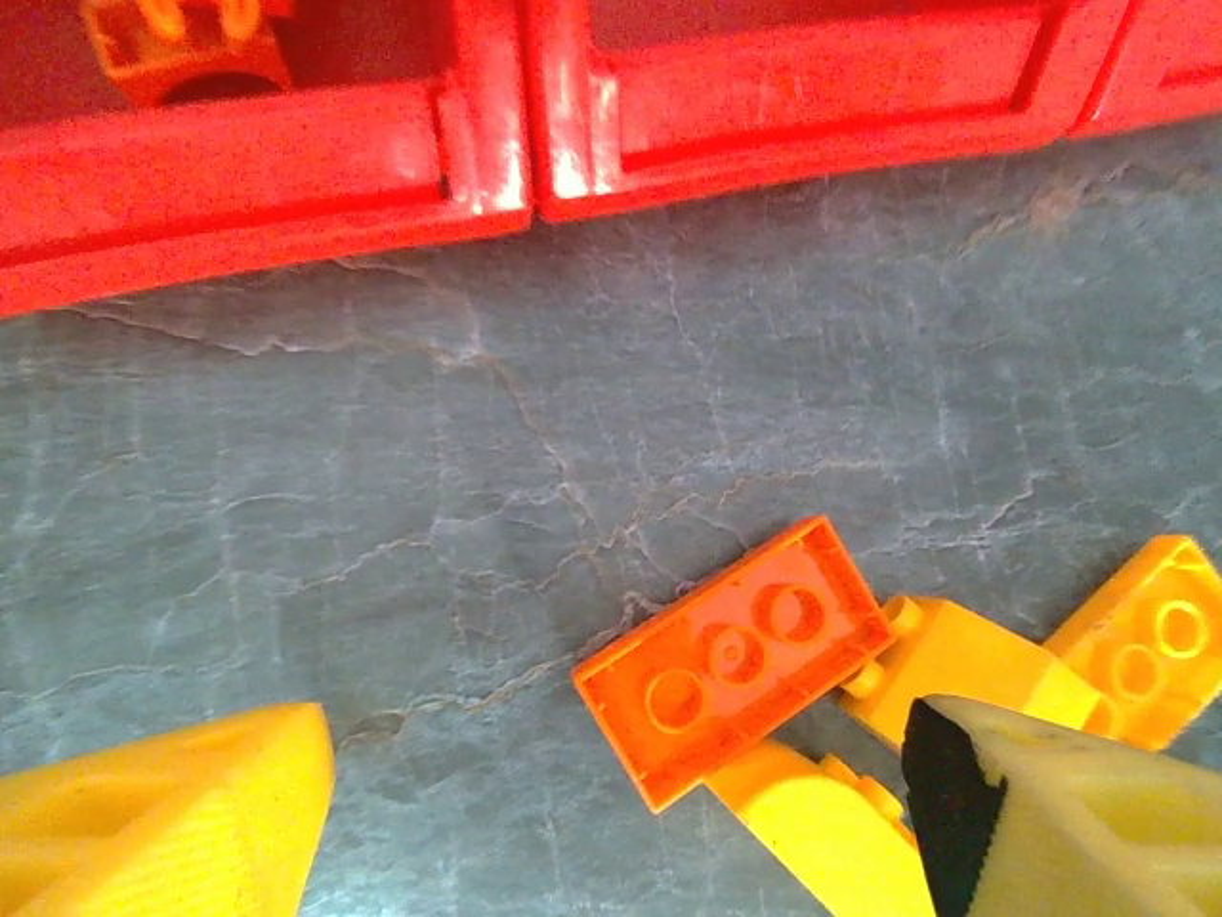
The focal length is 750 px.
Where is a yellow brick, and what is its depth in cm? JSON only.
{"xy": [951, 650], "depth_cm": 15.7}
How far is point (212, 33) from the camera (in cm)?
14.2
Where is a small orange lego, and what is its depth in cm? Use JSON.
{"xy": [690, 688], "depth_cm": 15.6}
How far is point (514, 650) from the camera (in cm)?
16.2
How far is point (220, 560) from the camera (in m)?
0.154
